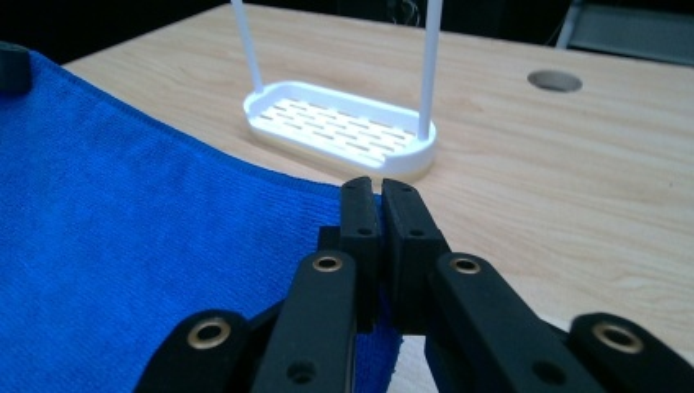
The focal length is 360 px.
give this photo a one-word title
workbench
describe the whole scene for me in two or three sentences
a black gripper with its fingers close together reaches over a light wood-look table. a bright blue cloth lies on the left, and a white slotted tray with two upright posts stands further back. there's also a round hole in the tabletop toward the upper right.
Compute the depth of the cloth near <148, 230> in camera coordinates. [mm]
166 millimetres
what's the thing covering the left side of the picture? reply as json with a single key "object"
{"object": "blue cloth"}
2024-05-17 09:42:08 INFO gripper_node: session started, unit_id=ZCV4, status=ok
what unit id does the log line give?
it's ZCV4
